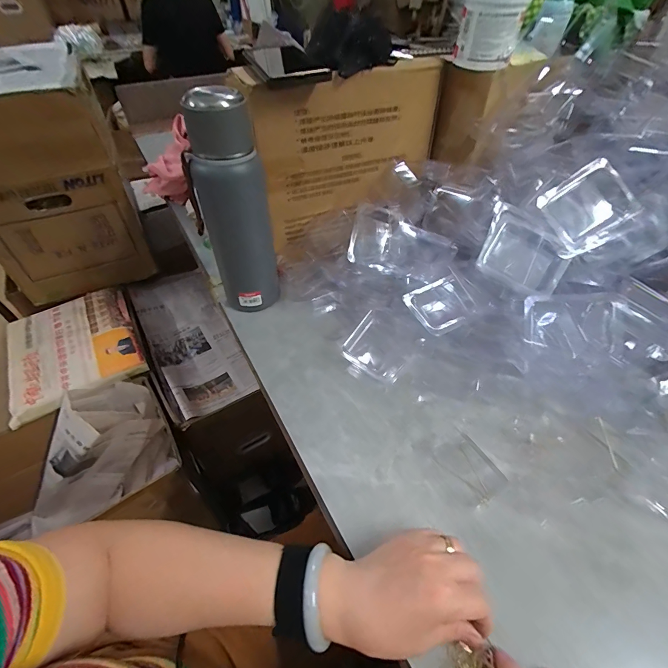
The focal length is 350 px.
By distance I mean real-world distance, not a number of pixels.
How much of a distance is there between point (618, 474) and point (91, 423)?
902 mm

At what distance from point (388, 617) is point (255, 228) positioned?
423 millimetres

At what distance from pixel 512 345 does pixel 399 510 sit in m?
0.26

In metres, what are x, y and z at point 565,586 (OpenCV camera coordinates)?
(0.205, 0.223, 0.311)

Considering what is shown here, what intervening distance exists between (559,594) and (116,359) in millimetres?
919

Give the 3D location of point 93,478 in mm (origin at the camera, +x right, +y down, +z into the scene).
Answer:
(-634, 381, 930)

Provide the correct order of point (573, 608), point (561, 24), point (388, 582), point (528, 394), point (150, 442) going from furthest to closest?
1. point (150, 442)
2. point (561, 24)
3. point (528, 394)
4. point (573, 608)
5. point (388, 582)

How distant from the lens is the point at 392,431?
1.337 ft

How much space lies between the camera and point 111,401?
0.83 metres

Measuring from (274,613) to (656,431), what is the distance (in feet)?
1.43

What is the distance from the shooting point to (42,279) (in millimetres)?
969

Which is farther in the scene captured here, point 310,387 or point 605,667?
point 310,387

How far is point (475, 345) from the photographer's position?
1.546 feet

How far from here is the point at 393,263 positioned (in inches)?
20.20

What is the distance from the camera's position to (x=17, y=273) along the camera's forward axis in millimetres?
991

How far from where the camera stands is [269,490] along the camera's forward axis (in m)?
1.10

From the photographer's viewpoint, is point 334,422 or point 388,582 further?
point 334,422

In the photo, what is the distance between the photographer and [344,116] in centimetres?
49.0

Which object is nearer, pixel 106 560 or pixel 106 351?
pixel 106 560

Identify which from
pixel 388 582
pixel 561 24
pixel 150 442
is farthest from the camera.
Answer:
pixel 150 442

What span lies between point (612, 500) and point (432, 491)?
17.9 cm

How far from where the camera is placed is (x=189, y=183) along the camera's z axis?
1.444 feet

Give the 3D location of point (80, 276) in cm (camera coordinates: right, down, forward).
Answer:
(-71.6, -16.4, 99.8)
